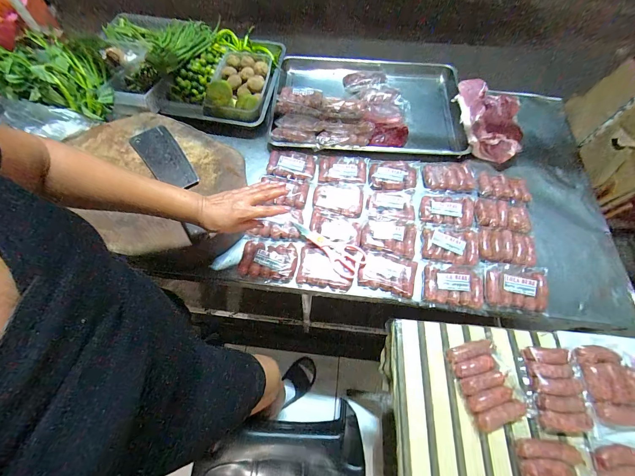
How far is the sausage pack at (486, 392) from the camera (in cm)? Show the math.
Edge pixels: (464, 343), (505, 425)
True span ≈ 16.4 cm
Span in pixels = sqrt((505 - 464)^2 + (425 - 343)^2) = 92 px
Focal length ≈ 290 px
Distance from the camera = focal length * true span / span in pixels = 290 * 16.4 / 92 = 51.7 cm
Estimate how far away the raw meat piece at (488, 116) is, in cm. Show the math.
Edge pixels: (482, 79), (482, 160)
True span ≈ 23.5 cm
Span in pixels = 160 - 79 = 81 px
Distance from the camera = focal length * true span / span in pixels = 290 * 23.5 / 81 = 84.1 cm
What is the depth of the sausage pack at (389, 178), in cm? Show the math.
Edge pixels: (368, 177), (416, 177)
True span ≈ 13.3 cm
Span in pixels = 416 - 368 = 48 px
Distance from the camera = focal length * true span / span in pixels = 290 * 13.3 / 48 = 80.4 cm
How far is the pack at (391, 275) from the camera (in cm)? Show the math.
Edge pixels: (358, 269), (414, 284)
True span ≈ 13.3 cm
Span in pixels = sqrt((414 - 358)^2 + (284 - 269)^2) = 58 px
Distance from the camera = focal length * true span / span in pixels = 290 * 13.3 / 58 = 66.5 cm
